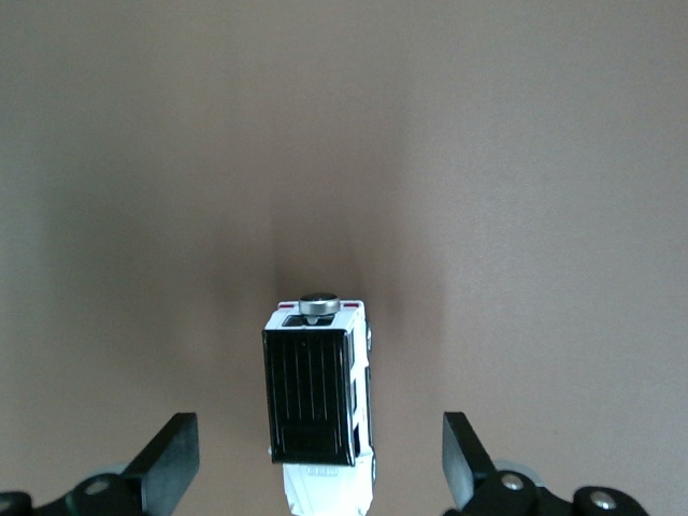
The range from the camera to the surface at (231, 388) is 10.4 inches.
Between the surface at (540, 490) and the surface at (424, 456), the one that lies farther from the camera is the surface at (424, 456).
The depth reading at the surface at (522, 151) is 8.8 inches.
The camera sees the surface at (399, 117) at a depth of 9.0 inches.
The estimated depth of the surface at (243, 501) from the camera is 10.7 inches.
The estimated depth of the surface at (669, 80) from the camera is 8.2 inches.
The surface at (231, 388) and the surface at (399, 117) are 7.6 inches apart.
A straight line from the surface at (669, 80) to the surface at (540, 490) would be 8.5 inches long.
